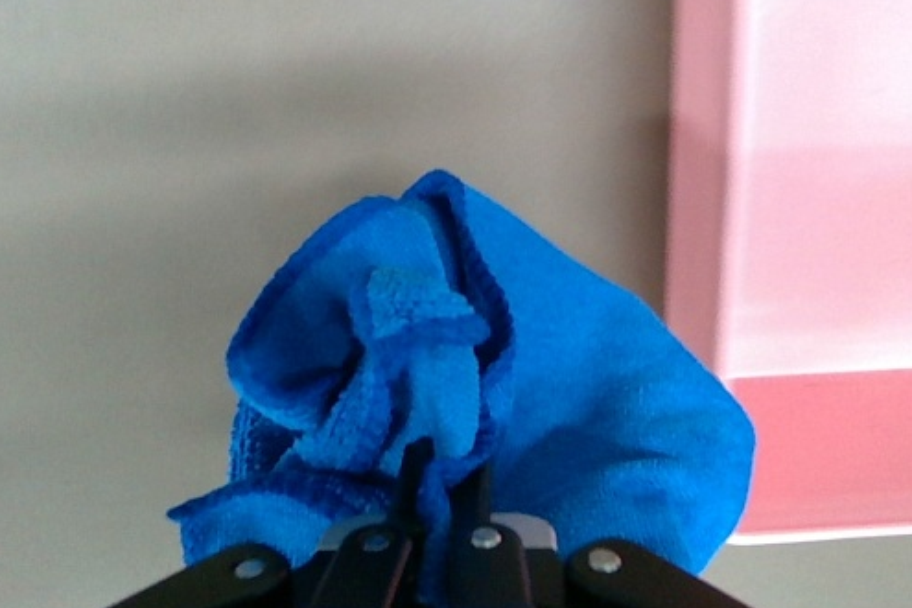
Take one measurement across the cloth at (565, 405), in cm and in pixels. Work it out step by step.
True size ~ 13.4 cm
Edge pixels: (228, 353), (753, 435)
Size in the image = sqrt((753 - 228)**2 + (435 - 353)**2) = 531 px
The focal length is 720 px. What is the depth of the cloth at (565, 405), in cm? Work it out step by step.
Depth = focal length * true size / size in the image = 720 * 13.4 / 531 = 18.2 cm
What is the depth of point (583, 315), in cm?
19.8
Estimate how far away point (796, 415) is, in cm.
33.5
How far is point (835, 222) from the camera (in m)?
0.330
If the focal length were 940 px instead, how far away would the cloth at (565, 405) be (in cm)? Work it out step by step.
Depth = focal length * true size / size in the image = 940 * 13.4 / 531 = 23.7 cm
